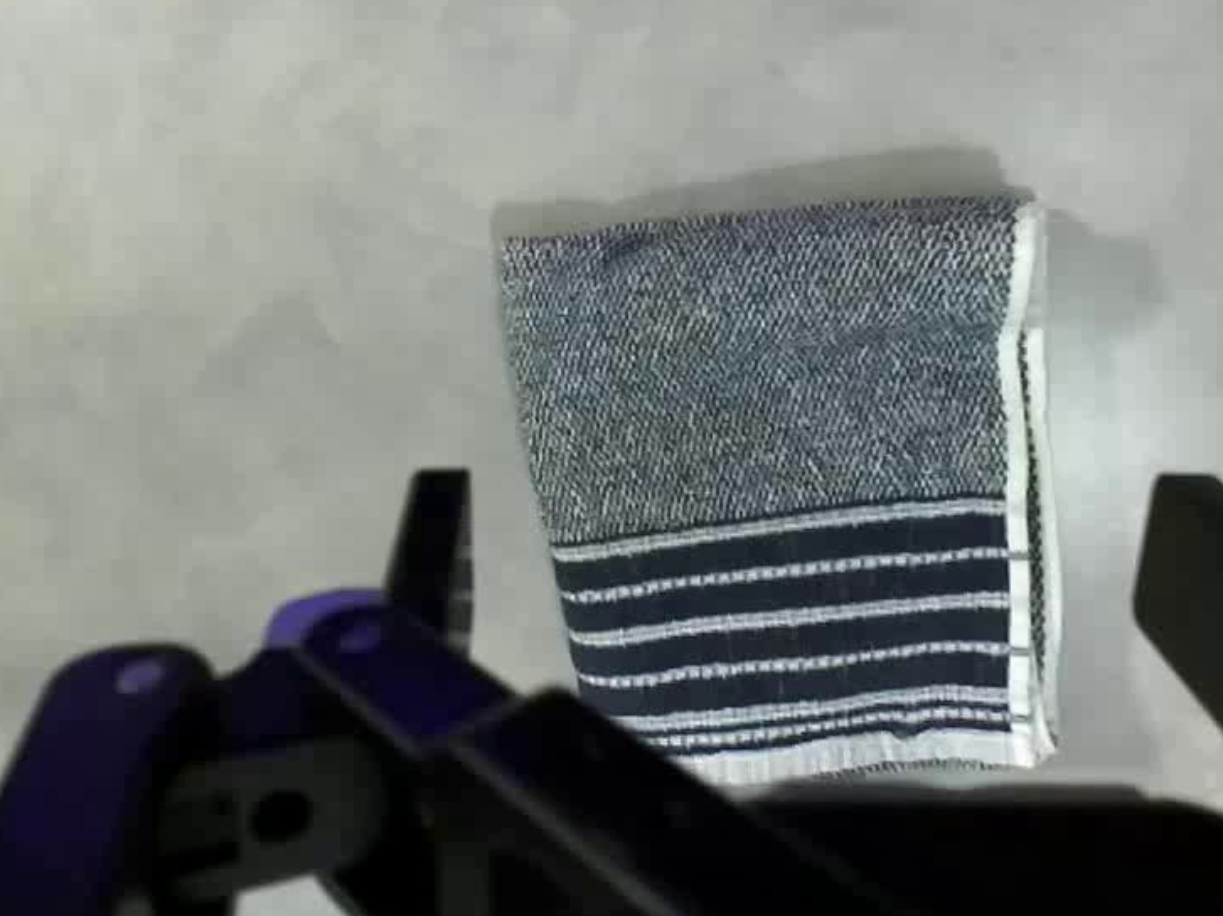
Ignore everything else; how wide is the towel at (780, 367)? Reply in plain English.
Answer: The span of the towel at (780, 367) from edge to edge is 20.2 centimeters.
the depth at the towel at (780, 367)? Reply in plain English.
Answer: In camera coordinates, the towel at (780, 367) has a depth of 48.3 centimeters.
